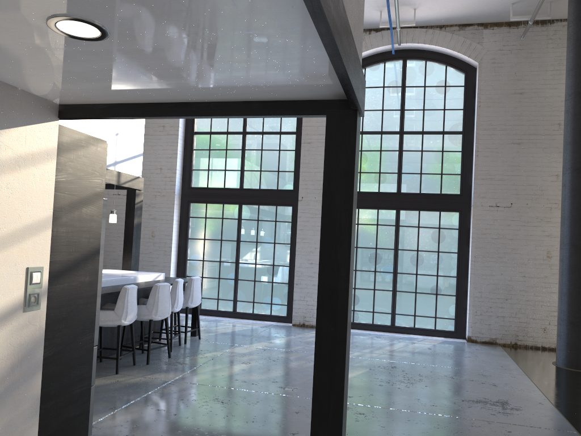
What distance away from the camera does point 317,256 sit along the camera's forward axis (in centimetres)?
909

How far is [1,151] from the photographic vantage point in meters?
2.67

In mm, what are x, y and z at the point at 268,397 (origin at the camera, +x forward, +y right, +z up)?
(4896, -213, -1666)

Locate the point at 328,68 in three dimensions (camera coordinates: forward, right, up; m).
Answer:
(2.21, 0.17, 0.69)

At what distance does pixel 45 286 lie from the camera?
304 centimetres

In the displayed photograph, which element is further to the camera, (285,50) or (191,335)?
(191,335)

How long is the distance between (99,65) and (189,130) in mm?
7952

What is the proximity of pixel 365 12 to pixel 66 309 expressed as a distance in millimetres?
7107

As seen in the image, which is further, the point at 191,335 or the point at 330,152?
the point at 191,335

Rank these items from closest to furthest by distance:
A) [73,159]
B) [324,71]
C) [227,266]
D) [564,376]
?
[324,71]
[73,159]
[564,376]
[227,266]

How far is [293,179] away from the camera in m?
9.60

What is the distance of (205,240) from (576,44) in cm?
699

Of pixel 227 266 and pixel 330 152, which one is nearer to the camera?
pixel 330 152

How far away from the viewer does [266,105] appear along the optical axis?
276 centimetres

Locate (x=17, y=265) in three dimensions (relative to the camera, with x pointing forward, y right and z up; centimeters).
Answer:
(282, -153, -22)

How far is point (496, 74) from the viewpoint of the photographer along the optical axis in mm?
8502

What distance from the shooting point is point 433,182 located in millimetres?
8978

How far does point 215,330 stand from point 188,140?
12.9 ft

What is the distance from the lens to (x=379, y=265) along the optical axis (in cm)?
914

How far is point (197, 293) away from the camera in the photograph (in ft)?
24.0

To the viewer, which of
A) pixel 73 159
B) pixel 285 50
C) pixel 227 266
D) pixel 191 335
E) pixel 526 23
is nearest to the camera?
pixel 285 50

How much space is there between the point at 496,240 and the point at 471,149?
5.41 feet

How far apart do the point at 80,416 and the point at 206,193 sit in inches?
264
